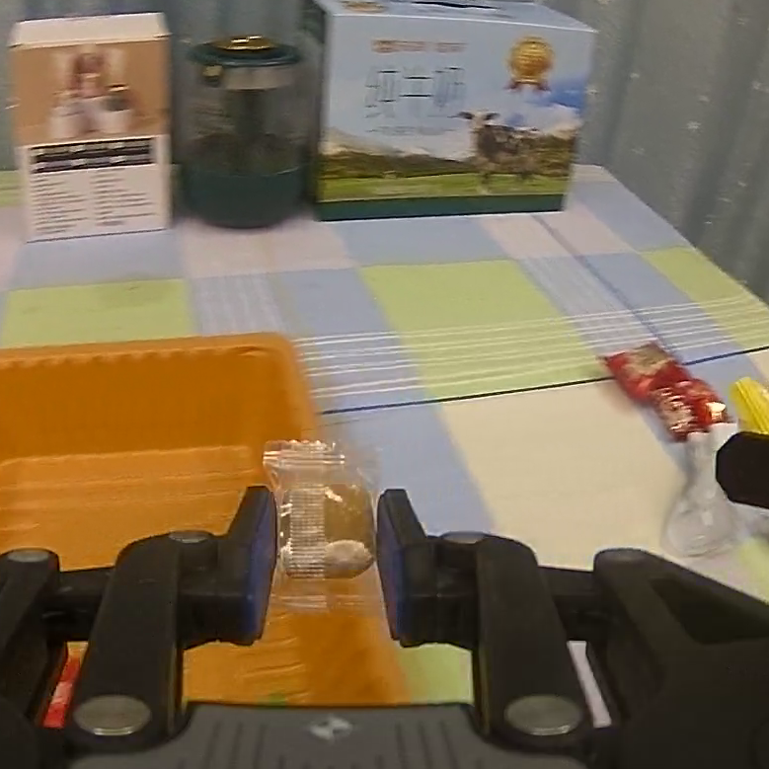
the orange tray or the blue milk carton box at <447, 106> nearer camera:
The orange tray.
the dark green jar_width:
99 mm.
object length the dark green jar:
174 mm.
line length the white box at <92, 125> to the blue milk carton box at <447, 106>:
324 mm.
